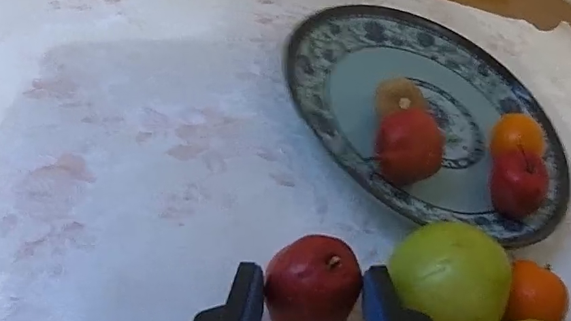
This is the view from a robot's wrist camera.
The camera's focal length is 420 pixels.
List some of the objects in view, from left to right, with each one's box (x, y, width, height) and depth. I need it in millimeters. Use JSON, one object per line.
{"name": "patterned plate", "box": [284, 5, 286, 242], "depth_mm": 228}
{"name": "brown fruit", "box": [374, 78, 53, 42], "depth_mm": 192}
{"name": "orange fruit", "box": [489, 113, 56, 43], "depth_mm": 201}

